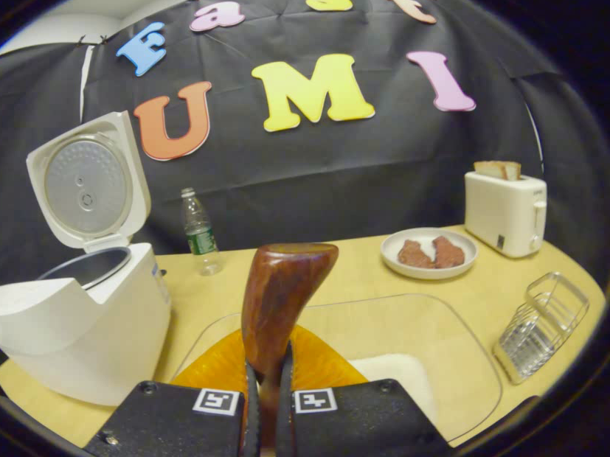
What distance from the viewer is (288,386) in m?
0.072

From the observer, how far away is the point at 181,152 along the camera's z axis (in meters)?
0.677

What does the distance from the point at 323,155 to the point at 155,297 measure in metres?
0.617

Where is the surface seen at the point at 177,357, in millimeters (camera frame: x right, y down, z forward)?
(-165, 204, 241)

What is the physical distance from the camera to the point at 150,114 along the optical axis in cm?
63.0

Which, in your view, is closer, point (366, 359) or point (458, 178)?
point (366, 359)

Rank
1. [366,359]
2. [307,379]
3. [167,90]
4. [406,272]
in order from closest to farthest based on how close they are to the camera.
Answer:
1. [307,379]
2. [366,359]
3. [406,272]
4. [167,90]

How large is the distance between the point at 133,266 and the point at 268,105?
663 millimetres

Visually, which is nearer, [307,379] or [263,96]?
[307,379]

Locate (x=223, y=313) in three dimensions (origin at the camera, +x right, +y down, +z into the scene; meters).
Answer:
(-0.132, 0.164, 0.356)

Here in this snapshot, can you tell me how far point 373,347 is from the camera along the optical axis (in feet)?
0.835

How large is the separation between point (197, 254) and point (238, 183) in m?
0.316

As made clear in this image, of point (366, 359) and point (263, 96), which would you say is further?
point (263, 96)

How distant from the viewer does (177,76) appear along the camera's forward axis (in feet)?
1.957

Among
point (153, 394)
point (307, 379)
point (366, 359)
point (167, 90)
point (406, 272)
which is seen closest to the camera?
point (153, 394)

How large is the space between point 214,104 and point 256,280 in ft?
2.593

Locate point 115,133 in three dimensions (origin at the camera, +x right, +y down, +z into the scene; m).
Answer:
(-0.281, -0.173, 0.244)

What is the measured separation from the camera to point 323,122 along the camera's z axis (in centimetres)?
66.1

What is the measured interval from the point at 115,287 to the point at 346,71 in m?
0.861

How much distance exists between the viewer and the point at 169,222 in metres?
0.736

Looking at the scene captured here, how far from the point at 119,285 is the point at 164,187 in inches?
25.53

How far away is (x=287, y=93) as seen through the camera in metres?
0.640

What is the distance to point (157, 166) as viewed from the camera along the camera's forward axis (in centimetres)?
68.4
